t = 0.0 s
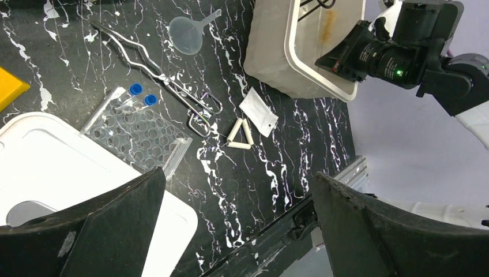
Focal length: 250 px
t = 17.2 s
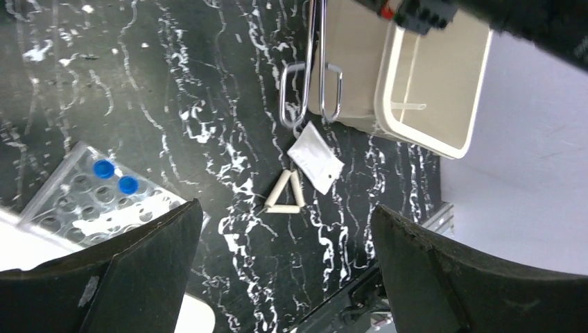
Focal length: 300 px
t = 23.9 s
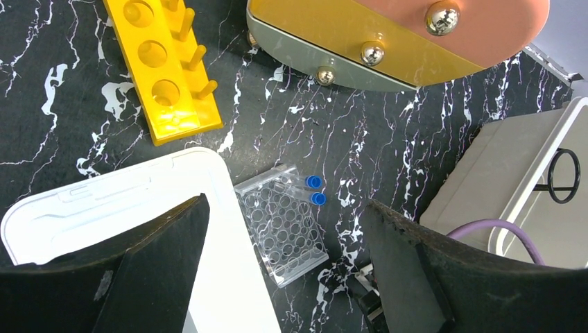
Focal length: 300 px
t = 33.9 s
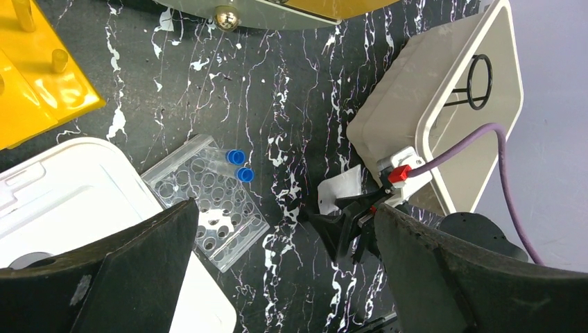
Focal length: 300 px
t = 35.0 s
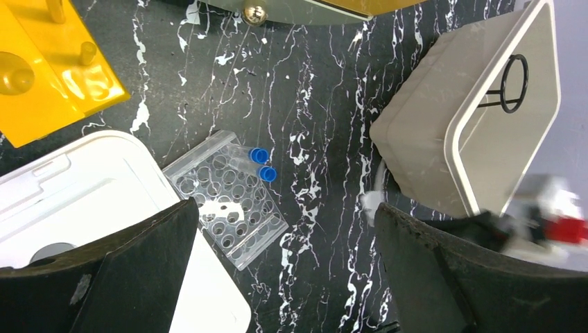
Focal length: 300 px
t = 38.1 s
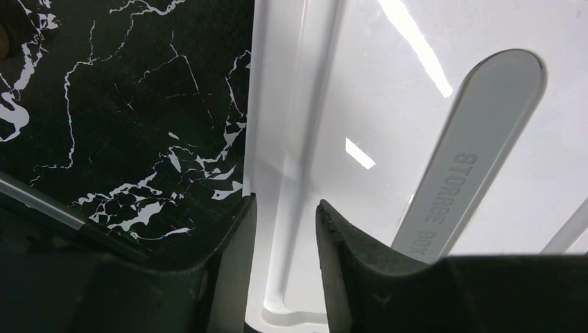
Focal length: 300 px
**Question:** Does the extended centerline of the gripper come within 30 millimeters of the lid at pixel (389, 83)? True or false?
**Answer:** False

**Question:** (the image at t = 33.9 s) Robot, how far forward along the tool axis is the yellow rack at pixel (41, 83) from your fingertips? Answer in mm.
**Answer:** Approx. 115 millimeters

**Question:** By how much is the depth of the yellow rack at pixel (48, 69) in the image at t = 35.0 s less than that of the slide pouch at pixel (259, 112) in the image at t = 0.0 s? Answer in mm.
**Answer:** 360 millimeters

